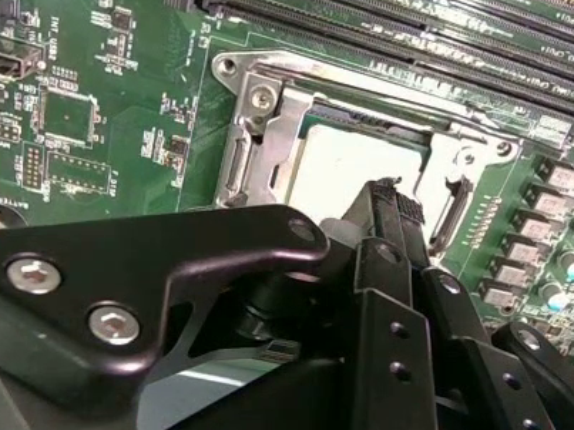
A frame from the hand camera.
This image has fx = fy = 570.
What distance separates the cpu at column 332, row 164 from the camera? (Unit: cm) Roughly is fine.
about 18 cm
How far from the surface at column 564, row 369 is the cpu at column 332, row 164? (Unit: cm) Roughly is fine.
about 10 cm
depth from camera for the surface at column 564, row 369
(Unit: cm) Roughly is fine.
about 11 cm
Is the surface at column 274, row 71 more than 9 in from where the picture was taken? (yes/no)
no
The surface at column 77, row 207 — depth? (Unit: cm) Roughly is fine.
about 20 cm
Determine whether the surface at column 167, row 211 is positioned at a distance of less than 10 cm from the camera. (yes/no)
no
